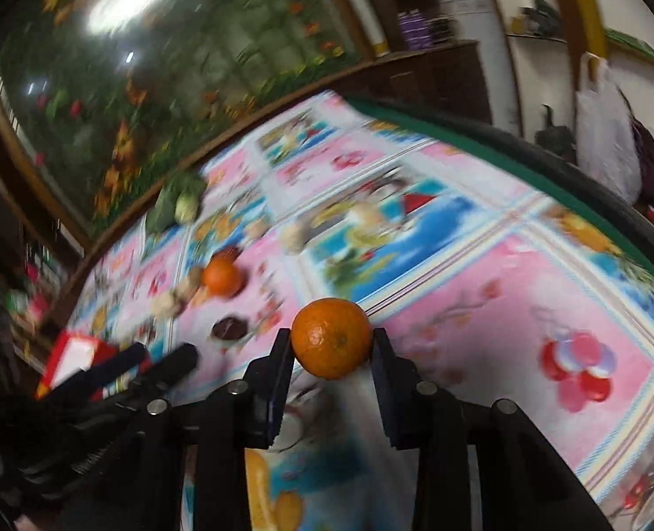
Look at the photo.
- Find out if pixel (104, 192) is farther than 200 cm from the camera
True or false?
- False.
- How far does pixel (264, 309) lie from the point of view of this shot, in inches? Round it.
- Roughly 7 in from the viewpoint.
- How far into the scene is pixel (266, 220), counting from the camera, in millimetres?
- Looks like 258 mm.
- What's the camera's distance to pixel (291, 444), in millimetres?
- Its depth is about 114 mm.
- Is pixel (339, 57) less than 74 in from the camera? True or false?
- True.
